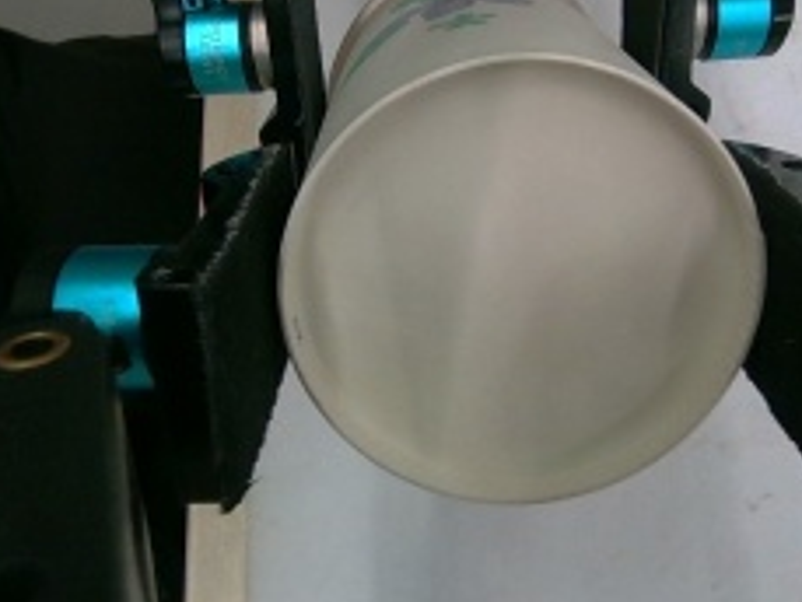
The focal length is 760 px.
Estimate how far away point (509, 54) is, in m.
0.078
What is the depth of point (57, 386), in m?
0.064
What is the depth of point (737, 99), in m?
0.229
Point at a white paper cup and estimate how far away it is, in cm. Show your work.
Location: (523, 250)
Endpoints: (333, 425), (656, 84)
Span in the image = sqrt((656 - 333)^2 + (425 - 84)^2) = 470 px
Real span: about 5.5 cm
Depth = focal length * real span / span in the image = 760 * 5.5 / 470 = 8.9 cm
